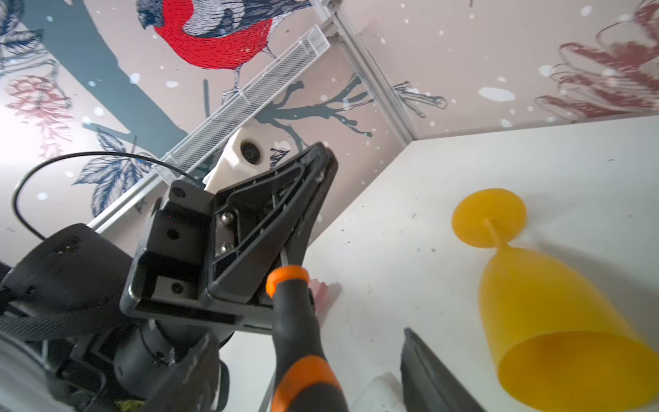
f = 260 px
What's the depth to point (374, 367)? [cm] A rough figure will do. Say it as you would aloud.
Thirty-two centimetres.
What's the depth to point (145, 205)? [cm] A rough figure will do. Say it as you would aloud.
Fifty-eight centimetres.
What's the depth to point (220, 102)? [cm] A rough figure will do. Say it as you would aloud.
Sixty-two centimetres.
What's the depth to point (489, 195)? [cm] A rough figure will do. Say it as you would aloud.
Thirty centimetres.
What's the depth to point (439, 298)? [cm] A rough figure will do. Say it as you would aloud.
Thirty-three centimetres.
